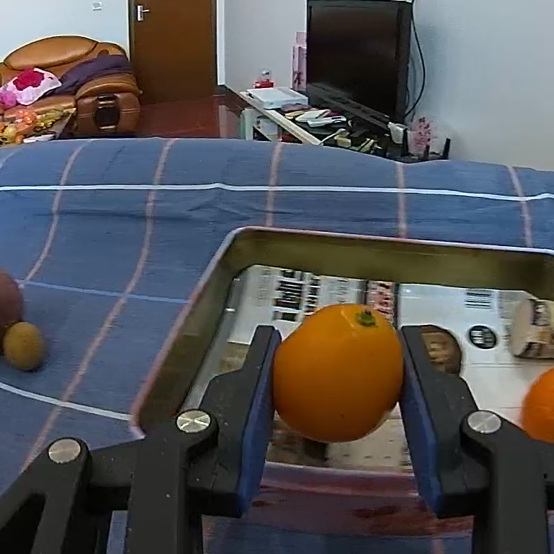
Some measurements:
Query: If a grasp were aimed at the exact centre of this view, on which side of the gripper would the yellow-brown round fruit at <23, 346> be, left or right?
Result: Left
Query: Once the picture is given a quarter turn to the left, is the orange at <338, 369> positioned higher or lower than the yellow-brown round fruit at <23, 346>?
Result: Higher
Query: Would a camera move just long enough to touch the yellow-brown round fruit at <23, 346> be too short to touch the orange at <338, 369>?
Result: No
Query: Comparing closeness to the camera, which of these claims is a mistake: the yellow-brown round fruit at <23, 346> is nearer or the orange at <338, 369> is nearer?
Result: The yellow-brown round fruit is nearer
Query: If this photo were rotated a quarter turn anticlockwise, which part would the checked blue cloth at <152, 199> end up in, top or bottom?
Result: Bottom
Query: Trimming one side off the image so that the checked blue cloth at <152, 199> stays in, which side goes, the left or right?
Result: Right
